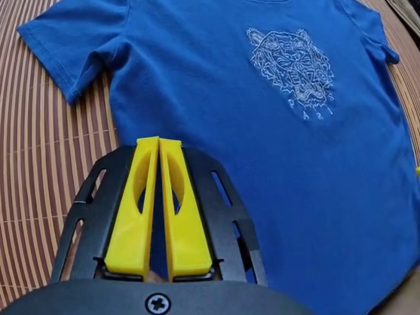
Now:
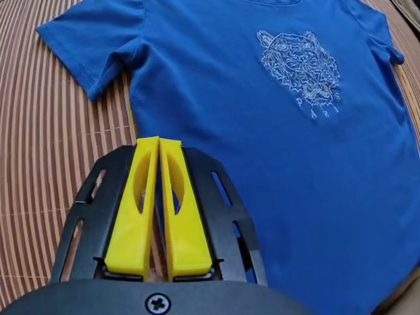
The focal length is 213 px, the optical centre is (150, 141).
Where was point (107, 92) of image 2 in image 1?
[86, 94]
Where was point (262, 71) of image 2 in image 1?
[251, 70]
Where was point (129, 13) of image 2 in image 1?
[111, 11]
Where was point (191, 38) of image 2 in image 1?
[176, 36]
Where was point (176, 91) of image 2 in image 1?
[159, 93]
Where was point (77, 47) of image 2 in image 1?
[57, 46]
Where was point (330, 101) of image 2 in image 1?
[324, 102]
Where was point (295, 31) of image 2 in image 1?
[287, 29]
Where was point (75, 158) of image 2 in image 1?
[53, 165]
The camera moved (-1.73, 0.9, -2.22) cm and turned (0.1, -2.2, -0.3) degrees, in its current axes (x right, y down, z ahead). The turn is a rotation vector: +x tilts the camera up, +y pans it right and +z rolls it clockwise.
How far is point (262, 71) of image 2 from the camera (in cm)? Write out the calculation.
Same point in image 1: (251, 70)
Lens distortion: too large to triangulate
Depth: about 38.3 cm
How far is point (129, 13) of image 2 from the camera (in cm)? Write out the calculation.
Same point in image 1: (111, 11)
Lens distortion: too large to triangulate
Depth: about 41.8 cm
